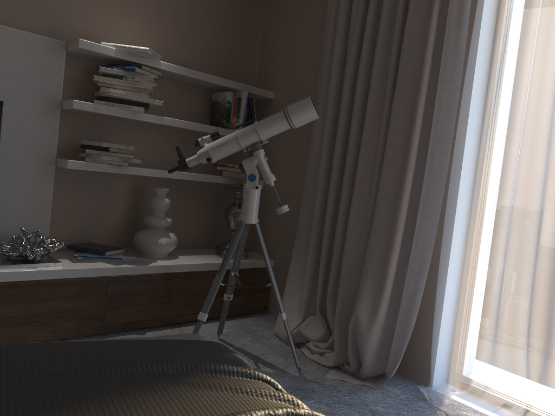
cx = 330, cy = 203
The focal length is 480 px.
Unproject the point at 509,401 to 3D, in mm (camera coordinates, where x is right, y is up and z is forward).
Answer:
(800, -885, 2132)

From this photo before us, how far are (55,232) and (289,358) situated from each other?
1551mm

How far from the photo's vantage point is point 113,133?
9.69ft

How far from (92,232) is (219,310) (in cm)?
92

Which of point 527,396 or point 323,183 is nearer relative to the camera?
point 527,396

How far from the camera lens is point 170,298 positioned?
113 inches

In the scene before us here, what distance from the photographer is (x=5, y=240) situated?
8.20 ft

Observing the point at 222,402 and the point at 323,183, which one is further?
the point at 323,183

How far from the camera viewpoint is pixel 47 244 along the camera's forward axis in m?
2.49

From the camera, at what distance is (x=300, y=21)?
333 cm

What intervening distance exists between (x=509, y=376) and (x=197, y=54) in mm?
2739

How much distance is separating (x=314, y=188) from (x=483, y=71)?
1.22m

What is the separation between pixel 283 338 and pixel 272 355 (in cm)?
22

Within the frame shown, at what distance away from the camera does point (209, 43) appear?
3.34 metres

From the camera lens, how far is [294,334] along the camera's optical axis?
2784 millimetres

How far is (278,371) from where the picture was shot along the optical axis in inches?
95.9

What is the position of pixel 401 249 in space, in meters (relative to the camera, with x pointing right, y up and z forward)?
(0.37, -0.24, 2.45)

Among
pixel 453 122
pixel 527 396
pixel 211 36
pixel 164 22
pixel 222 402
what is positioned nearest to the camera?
pixel 222 402

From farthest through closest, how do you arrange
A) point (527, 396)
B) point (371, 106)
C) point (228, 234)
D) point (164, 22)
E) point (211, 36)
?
point (228, 234) > point (211, 36) > point (164, 22) > point (371, 106) > point (527, 396)

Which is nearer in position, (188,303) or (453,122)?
(453,122)

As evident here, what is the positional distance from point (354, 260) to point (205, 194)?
1.40 meters

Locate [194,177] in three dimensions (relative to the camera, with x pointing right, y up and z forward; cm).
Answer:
(-89, 17, 312)

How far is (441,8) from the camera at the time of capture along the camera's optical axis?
95.8 inches
